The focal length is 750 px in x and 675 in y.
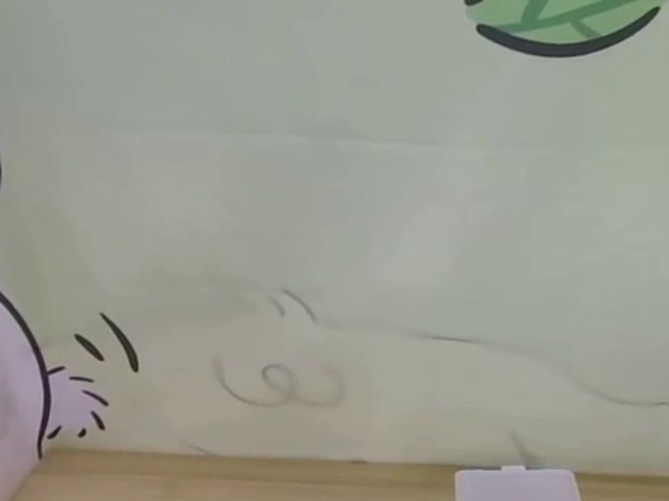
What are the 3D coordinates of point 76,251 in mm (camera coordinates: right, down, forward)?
(-200, 3, 612)

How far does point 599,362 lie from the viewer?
1.971ft

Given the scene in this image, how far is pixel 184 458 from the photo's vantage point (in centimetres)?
71.3

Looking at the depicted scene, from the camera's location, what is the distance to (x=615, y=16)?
1.530ft

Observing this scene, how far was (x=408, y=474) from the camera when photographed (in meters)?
0.676

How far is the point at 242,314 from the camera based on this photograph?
0.623 meters

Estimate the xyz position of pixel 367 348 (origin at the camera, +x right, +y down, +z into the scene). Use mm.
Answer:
(29, 93, 625)

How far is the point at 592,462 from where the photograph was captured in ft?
2.157

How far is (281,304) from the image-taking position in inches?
24.14

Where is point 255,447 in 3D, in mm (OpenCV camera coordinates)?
(-73, 207, 698)

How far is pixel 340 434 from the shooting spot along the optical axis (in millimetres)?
682

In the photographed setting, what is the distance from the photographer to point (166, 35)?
0.503 meters
